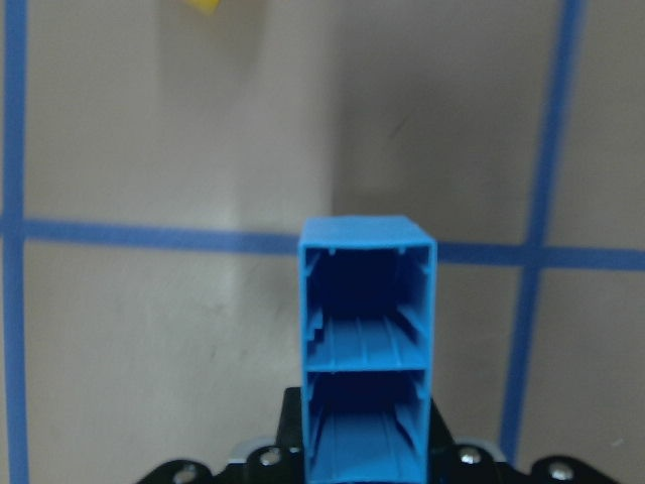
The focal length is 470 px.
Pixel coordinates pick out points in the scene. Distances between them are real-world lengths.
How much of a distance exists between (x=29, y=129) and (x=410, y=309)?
181 mm

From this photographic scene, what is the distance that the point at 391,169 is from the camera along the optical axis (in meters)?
0.21

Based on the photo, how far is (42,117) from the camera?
0.668 feet

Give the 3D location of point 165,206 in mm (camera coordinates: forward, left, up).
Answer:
(209, 71, 17)

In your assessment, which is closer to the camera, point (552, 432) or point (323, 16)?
point (323, 16)

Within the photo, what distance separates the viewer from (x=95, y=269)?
0.699ft

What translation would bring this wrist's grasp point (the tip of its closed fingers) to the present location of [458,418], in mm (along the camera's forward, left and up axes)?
(64, -51, -27)

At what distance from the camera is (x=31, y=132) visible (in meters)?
0.20

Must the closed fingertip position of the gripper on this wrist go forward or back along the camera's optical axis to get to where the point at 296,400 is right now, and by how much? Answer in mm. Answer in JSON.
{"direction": "back", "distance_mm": 20}

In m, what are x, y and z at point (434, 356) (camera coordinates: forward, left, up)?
(0.220, -0.052, -0.053)

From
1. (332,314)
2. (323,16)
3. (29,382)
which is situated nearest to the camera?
(332,314)

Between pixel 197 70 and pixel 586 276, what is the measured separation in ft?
0.65

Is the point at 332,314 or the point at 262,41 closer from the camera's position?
the point at 332,314

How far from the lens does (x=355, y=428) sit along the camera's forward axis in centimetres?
13.0

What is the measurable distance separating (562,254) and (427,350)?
12.0 centimetres

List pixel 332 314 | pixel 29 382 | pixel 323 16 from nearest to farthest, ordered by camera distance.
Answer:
1. pixel 332 314
2. pixel 323 16
3. pixel 29 382

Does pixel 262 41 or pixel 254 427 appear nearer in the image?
pixel 262 41

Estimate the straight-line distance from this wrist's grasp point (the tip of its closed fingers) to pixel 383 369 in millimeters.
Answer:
40

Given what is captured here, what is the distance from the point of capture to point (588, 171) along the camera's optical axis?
0.686 feet

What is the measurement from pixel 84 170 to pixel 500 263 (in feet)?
0.63

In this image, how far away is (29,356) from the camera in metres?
0.22

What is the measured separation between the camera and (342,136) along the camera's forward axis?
20.6 cm

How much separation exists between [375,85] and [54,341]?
0.19 metres

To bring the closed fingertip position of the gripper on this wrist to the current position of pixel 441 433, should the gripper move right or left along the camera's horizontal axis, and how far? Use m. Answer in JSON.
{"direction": "right", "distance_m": 0.020}

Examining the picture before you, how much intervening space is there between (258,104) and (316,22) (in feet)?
0.14

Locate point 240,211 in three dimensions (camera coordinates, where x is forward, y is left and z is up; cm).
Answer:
(21.0, 3.8, 1.5)

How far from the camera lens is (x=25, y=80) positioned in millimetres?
202
